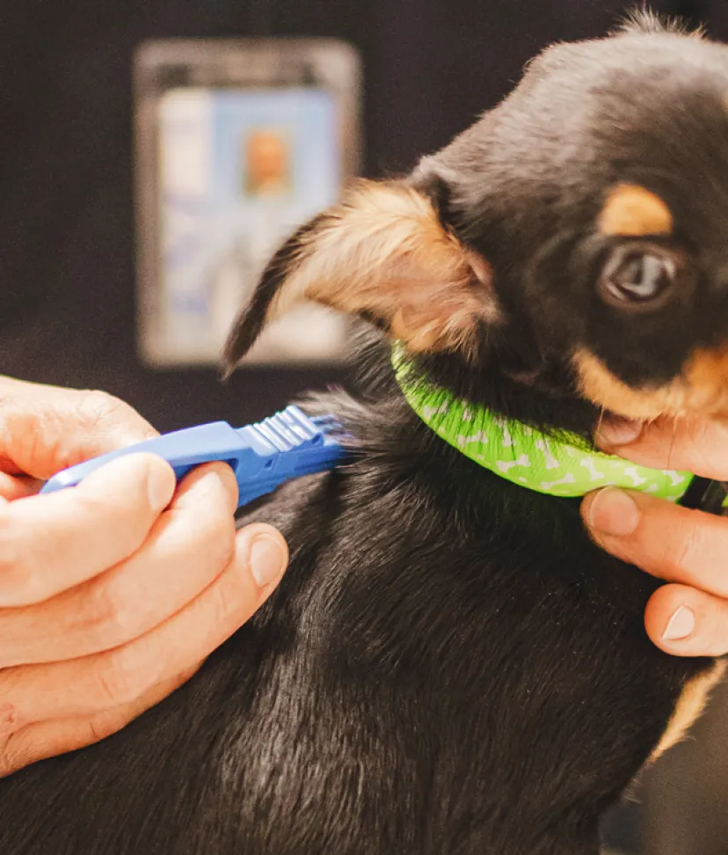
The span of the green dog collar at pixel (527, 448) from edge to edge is 1.3 centimetres.
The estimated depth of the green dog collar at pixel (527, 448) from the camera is 33.2 centimetres.
